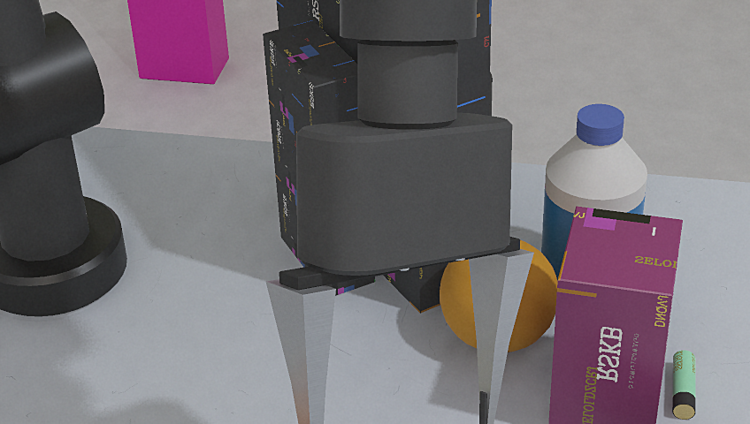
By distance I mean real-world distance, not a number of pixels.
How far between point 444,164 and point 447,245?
0.125 feet

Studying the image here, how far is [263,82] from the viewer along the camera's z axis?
9.562ft

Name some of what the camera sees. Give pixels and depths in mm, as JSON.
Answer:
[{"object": "box", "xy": [613, 317], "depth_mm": 777}]

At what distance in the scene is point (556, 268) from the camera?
36.34 inches

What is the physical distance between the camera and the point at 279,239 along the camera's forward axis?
101.2 cm

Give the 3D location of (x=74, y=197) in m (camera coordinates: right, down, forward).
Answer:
(-0.207, -0.010, 0.936)

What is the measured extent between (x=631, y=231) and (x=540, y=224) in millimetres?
215

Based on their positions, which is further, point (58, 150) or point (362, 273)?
point (58, 150)

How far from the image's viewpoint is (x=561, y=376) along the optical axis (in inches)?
32.03

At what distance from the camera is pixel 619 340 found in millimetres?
785

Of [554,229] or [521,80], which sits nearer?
[554,229]

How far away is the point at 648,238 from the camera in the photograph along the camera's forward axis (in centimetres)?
79.9

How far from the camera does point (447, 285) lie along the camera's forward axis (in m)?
0.880

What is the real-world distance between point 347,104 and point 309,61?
38mm

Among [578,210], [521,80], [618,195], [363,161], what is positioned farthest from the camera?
[521,80]

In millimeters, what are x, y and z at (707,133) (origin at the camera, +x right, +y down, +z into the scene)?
(663, -156, 2701)

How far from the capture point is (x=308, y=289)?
604 mm

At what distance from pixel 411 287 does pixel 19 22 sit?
1.027 feet
